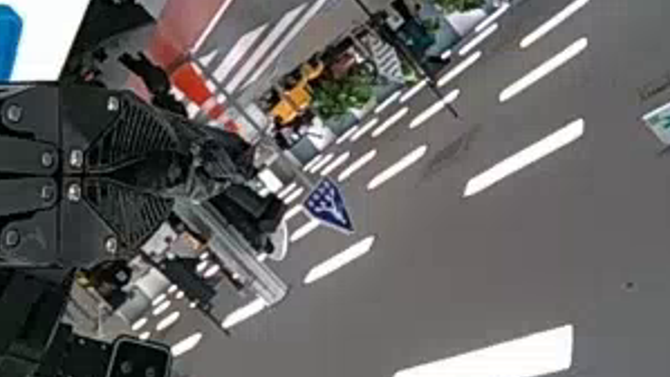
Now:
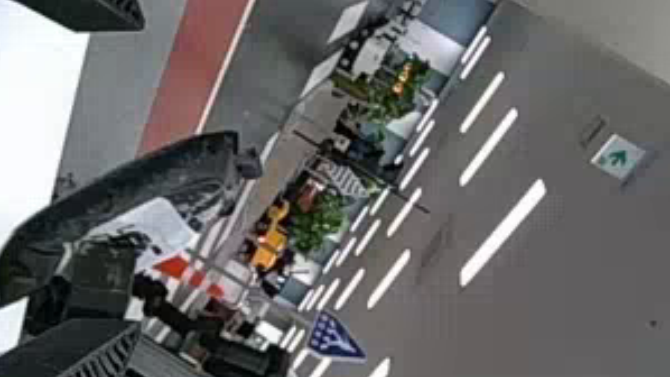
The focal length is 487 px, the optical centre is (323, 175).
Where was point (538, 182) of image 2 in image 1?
[579, 122]
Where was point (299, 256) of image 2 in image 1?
[317, 120]
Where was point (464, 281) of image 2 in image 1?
[469, 192]
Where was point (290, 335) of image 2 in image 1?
[289, 189]
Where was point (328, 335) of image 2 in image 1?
[325, 201]
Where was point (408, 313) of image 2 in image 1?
[405, 204]
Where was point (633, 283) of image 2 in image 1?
[628, 245]
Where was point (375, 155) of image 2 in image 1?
[424, 43]
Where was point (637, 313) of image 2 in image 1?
[620, 271]
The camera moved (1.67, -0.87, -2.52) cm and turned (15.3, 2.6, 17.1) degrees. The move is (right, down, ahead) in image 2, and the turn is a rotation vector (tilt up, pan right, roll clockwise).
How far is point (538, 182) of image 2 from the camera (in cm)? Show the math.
Match in image 1: (579, 122)
Lens distortion: small
Without the rotation = (579, 122) rotated by (-15.3, -2.6, -17.1) degrees = (542, 183)
Parallax in x = 542 - 538 = 4 px, too small to triangulate
Depth by eye: about 441.0 cm
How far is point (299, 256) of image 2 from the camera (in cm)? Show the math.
Match in image 1: (317, 120)
Lens distortion: small
Without the rotation = (317, 120) rotated by (-15.3, -2.6, -17.1) degrees = (298, 257)
Parallax in x = 298 - 299 = -1 px, too small to triangulate
Depth by eye: about 1103.6 cm
